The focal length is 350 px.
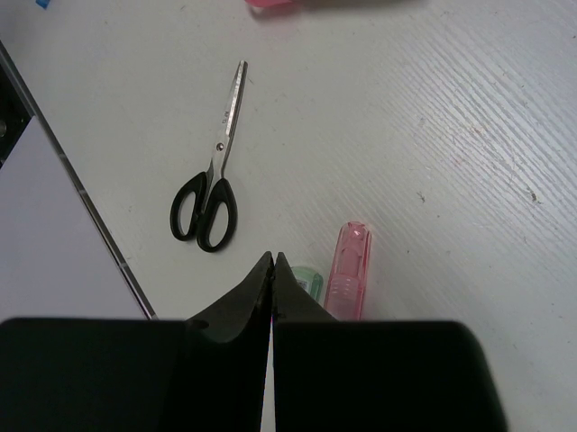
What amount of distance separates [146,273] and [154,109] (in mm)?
154

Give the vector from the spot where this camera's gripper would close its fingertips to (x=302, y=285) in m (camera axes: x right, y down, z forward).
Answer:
(0.016, 0.029, 0.102)

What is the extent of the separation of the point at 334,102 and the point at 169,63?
165 mm

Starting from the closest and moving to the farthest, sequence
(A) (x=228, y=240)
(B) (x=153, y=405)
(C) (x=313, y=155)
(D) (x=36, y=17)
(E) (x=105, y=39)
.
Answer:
(B) (x=153, y=405) → (C) (x=313, y=155) → (A) (x=228, y=240) → (E) (x=105, y=39) → (D) (x=36, y=17)

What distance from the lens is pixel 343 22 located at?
251 mm

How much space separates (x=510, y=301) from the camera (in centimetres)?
21.0

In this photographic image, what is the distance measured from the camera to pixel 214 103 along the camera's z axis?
0.979 feet

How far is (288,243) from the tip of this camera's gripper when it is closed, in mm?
122

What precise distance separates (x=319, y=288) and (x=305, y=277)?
0.55 inches

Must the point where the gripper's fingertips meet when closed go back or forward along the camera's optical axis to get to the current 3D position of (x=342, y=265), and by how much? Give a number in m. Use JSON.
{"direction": "forward", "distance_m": 0.092}

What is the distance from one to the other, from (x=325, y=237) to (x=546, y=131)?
149 millimetres

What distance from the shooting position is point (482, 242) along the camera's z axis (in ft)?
0.708

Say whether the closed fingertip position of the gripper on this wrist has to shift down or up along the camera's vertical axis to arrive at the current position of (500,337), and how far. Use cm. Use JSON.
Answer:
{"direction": "down", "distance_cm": 5.4}

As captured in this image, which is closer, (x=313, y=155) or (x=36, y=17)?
(x=313, y=155)

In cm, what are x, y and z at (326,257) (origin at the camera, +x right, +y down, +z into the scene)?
(2.8, 2.7, 25.8)

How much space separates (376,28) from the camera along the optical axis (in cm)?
24.1

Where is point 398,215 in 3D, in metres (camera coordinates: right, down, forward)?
(0.074, -0.004, 0.237)

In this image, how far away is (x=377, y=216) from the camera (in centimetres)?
24.3

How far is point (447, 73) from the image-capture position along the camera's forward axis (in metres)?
0.223

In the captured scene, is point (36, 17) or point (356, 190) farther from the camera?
point (36, 17)

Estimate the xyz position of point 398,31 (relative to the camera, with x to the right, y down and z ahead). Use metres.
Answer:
(0.074, -0.128, 0.235)

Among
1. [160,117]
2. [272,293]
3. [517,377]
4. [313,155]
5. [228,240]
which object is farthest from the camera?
[160,117]

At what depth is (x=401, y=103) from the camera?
0.235 metres

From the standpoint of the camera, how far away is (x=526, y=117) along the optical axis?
0.674ft

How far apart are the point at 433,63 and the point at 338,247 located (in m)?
0.135

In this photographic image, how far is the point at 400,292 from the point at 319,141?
0.121 m

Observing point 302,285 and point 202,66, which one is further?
point 202,66
